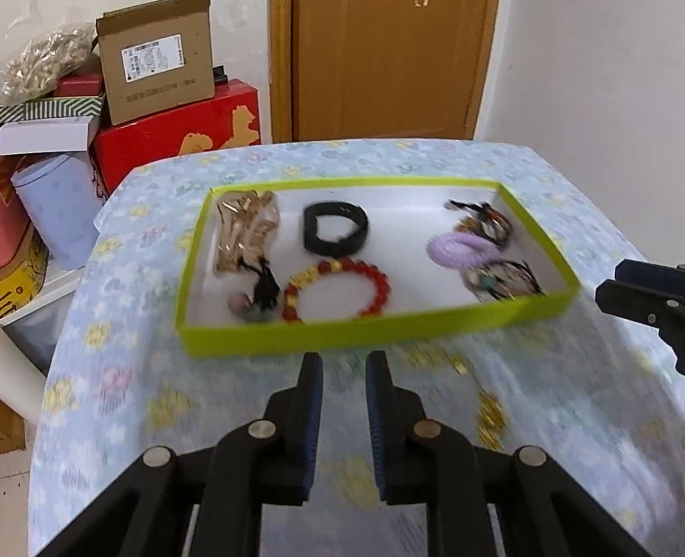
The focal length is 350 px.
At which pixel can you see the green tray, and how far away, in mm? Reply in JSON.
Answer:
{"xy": [370, 332], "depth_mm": 200}

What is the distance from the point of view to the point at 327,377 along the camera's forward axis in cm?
19.7

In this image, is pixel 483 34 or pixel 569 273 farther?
pixel 483 34

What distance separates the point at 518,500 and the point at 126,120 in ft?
2.67

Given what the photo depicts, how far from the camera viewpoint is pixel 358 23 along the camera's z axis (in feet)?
2.63

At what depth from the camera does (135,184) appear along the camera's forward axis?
345 millimetres

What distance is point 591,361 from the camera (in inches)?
8.05

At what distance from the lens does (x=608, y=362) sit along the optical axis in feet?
0.67

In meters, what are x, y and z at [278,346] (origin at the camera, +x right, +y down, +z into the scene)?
(-0.037, 0.040, 0.197)

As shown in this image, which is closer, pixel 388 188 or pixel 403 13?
pixel 388 188

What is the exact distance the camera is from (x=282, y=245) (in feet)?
0.90

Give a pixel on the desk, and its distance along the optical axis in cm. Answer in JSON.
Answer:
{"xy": [544, 392], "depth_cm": 18.9}

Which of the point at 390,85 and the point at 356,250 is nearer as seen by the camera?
the point at 356,250

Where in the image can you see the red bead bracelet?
(336, 291)

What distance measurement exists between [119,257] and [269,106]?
798mm

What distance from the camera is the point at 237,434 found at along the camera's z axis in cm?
7.5

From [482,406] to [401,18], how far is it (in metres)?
1.11

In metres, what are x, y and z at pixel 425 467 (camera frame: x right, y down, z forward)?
(0.019, 0.044, 0.070)

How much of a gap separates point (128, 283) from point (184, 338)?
103 millimetres

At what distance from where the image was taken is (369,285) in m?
0.25
